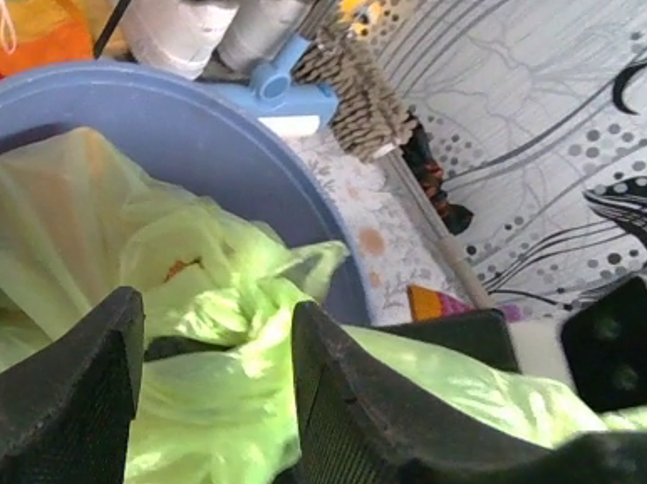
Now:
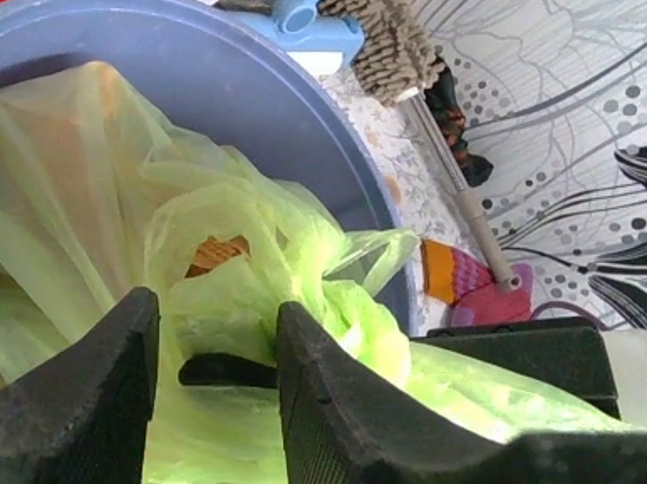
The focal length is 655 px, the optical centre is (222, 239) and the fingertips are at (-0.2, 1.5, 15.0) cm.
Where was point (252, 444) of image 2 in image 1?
[209, 409]
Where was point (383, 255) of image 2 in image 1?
[319, 263]
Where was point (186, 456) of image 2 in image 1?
[158, 431]
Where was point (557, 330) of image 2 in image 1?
[476, 317]
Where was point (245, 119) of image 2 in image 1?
[219, 174]
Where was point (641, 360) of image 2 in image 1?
[546, 341]
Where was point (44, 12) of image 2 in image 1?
[35, 87]
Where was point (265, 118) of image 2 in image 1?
[237, 172]
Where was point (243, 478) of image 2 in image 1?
[206, 445]
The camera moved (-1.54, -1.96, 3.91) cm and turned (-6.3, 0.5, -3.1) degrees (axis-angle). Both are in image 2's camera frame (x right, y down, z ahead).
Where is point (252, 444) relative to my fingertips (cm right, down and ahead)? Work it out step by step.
In image 1: (209, 409)
Lens distortion: small
Corrected for the turn = (209, 409) rotated by (6.3, -0.5, 3.1) degrees = (197, 333)
Shift in y = 333 - 444 = -111 px
Pixels from centre = 333 - 239 = 94 px
Depth = (focal length · move down - pixels from centre · move ahead) / shift = (655 · (-1.96) - 94 · 3.91) / (-111) = (-1283.8 - 367.54) / (-111) = -1651.34 / (-111) = 14.9 cm
Right of the camera = (x - centre x) · depth / focal length = (252 - 222) · 14.9 / 655 = 0.7 cm
Down from the camera = (y - centre y) · depth / focal length = (444 - 239) · 14.9 / 655 = 4.7 cm
From the fingertips = (right, down, depth) - fingertips = (0.7, 4.7, 14.9) - (-0.2, 1.5, 15.0) = (0.9, 3.2, -0.1) cm
Between the fingers? no
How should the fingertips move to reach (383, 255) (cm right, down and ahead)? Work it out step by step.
In image 1: (319, 263)
Lens distortion: small
Corrected for the turn = (319, 263) rotated by (6.3, -0.5, 3.1) degrees = (314, 196)
Shift in x = 314 - 383 = -69 px
Pixels from centre = 314 - 222 = 92 px
Depth = (focal length · move right - pixels from centre · move ahead) / shift = (655 · (-1.54) - 92 · 3.91) / (-69) = (-1008.7 - 359.72) / (-69) = -1368.42 / (-69) = 19.8 cm
Right of the camera = (x - centre x) · depth / focal length = (383 - 222) · 19.8 / 655 = 4.9 cm
Down from the camera = (y - centre y) · depth / focal length = (255 - 239) · 19.8 / 655 = 0.5 cm
From the fingertips = (right, down, depth) - fingertips = (4.9, 0.5, 19.8) - (-0.2, 1.5, 15.0) = (5.1, -1.0, 4.8) cm
Between the fingers? no
